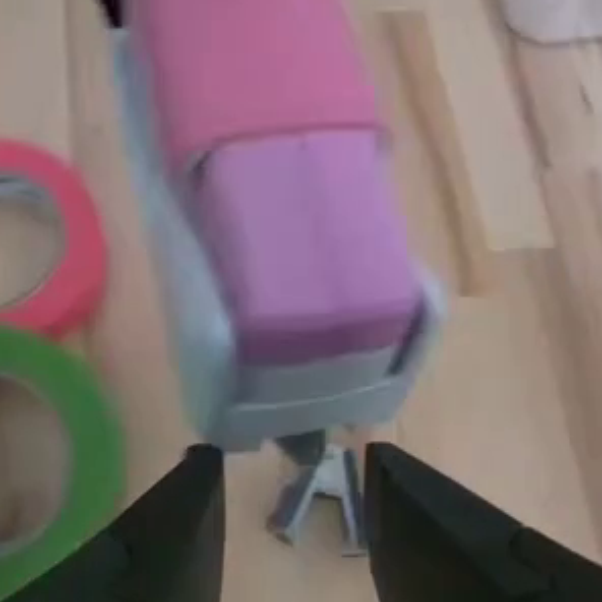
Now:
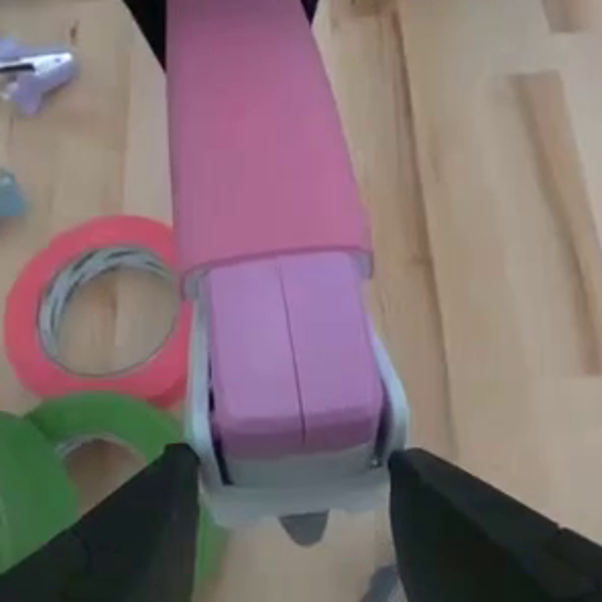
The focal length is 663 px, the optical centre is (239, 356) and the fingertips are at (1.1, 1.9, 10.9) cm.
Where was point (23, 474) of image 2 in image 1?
out of view
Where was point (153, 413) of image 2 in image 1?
[49, 347]
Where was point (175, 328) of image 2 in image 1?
[62, 258]
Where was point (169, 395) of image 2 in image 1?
[61, 326]
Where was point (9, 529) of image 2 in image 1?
out of view
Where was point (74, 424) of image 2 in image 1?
out of view
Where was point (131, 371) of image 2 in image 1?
[15, 303]
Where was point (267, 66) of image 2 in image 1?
out of view
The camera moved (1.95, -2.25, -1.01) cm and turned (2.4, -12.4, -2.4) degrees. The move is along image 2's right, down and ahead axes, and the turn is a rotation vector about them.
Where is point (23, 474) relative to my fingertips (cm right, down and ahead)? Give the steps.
In image 1: out of view, so can't triangulate
Depth ≈ 28.2 cm
Right of the camera = (x - centre x) · depth / focal length = (23 - 239) · 28.2 / 663 = -9.2 cm
Down from the camera = (y - centre y) · depth / focal length = (474 - 356) · 28.2 / 663 = 5.0 cm
From the fingertips = (right, down, depth) - fingertips = (-9.2, 5.0, 28.2) - (1.1, 1.9, 10.9) = (-10.3, 3.1, 17.3) cm
Between the fingers? no
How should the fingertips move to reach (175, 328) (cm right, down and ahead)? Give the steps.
In image 1: (62, 258)
Lens distortion: small
Without the rotation = (62, 258) rotated by (-2.4, 12.4, 2.4) degrees = (213, 285)
Shift in y = 285 - 328 = -43 px
Pixels from centre = 285 - 356 = -71 px
Depth = (focal length · move down - pixels from centre · move ahead) / shift = (663 · (-2.25) - (-71) · (-1.01)) / (-43) = (-1491.75 - 71.71) / (-43) = -1563.46 / (-43) = 36.4 cm
Right of the camera = (x - centre x) · depth / focal length = (175 - 239) · 36.4 / 663 = -3.5 cm
Down from the camera = (y - centre y) · depth / focal length = (328 - 356) · 36.4 / 663 = -1.5 cm
From the fingertips = (right, down, depth) - fingertips = (-3.5, -1.5, 36.4) - (1.1, 1.9, 10.9) = (-4.6, -3.4, 25.5) cm
Between the fingers? no
